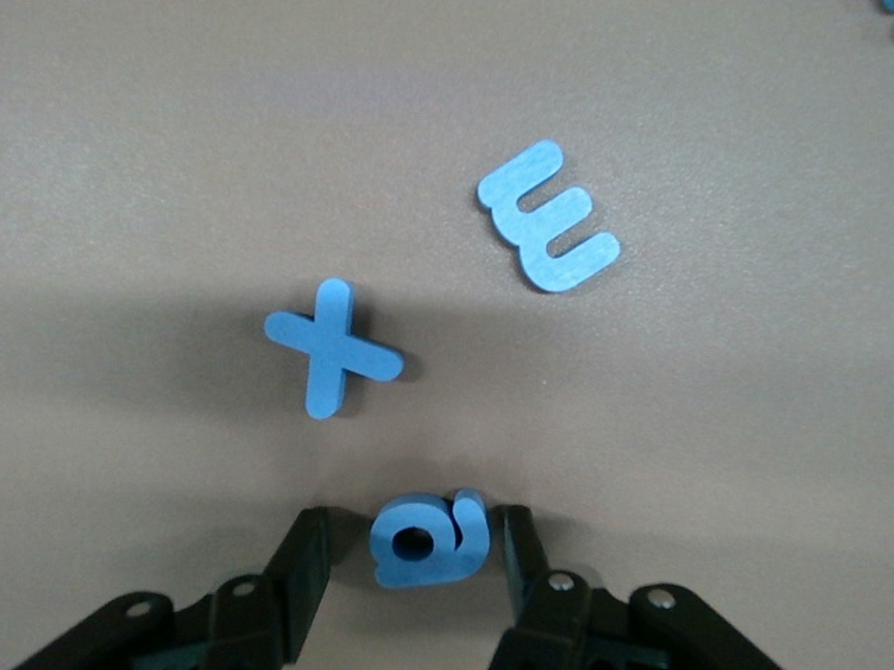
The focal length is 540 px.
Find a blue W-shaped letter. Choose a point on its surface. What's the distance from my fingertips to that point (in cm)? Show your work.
Where the fingertips would meet: pixel (414, 533), depth ≈ 16.4 cm
Blue W-shaped letter: pixel (535, 229), depth ≈ 13.9 cm
Ahead = object depth − fingertip depth = 13.9 − 16.4 = -2.5 cm
Right of the fingertips ≈ 3.3 cm
Down from the fingertips ≈ -8.7 cm
Distance = √(ahead² + right² + down²) = √((-2.5)² + 3.3² + (-8.7)²) = 9.6 cm
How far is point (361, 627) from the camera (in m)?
0.156
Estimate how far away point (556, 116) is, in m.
0.142
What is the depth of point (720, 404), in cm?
14.7
